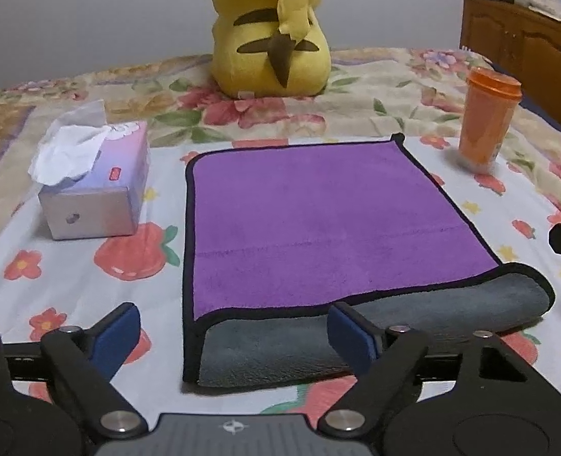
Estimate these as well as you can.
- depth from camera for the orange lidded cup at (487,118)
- approximately 42.9cm
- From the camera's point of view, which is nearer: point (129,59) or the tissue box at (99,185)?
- the tissue box at (99,185)
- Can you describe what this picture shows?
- A cloth with a dark border lies on a table with a floral tablecloth, surrounded by a tissue box, a cup and a plush toy, with black robot gripper parts in the foreground.
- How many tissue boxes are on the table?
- There is one tissue box.
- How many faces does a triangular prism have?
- Five faces
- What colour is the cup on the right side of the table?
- The cup is orange.
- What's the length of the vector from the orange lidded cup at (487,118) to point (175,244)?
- approximately 41.1cm
